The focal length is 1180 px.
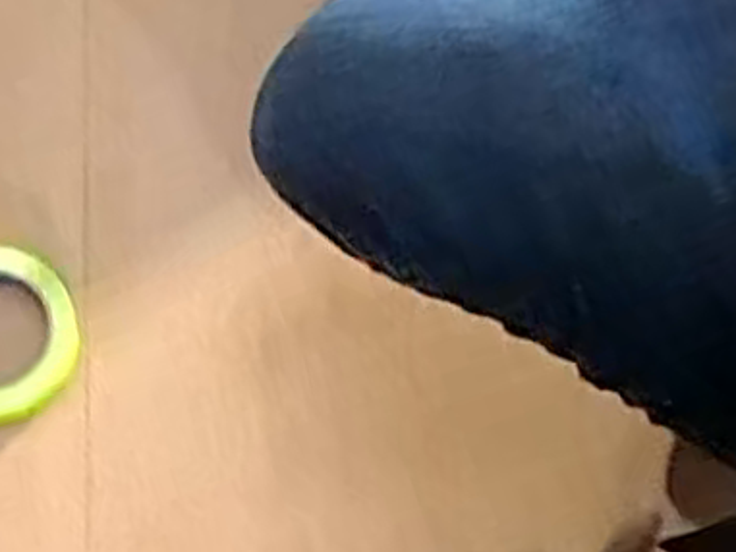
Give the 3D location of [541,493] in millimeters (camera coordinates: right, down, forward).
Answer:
(105, 136, 765)

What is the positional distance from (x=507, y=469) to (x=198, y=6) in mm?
394

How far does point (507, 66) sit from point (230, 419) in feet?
1.09

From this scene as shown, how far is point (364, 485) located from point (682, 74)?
13.84 inches

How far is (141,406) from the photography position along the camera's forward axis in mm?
743

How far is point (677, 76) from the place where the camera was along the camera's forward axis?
505 mm

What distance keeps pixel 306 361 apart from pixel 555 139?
0.31 m

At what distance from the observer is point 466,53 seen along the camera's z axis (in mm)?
521

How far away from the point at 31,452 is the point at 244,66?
31.5 centimetres

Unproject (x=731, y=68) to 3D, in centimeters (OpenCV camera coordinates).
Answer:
(13.5, -7.8, 50.2)

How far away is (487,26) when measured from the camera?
526 millimetres

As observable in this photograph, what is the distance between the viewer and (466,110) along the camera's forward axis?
0.52 meters

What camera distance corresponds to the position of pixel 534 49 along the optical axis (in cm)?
51.6

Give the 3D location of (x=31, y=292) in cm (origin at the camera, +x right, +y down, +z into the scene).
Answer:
(-22.3, 1.0, 76.3)

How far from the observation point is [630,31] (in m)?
0.51

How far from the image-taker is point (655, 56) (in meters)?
0.51

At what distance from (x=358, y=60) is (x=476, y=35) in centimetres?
4.9

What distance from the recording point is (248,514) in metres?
0.74
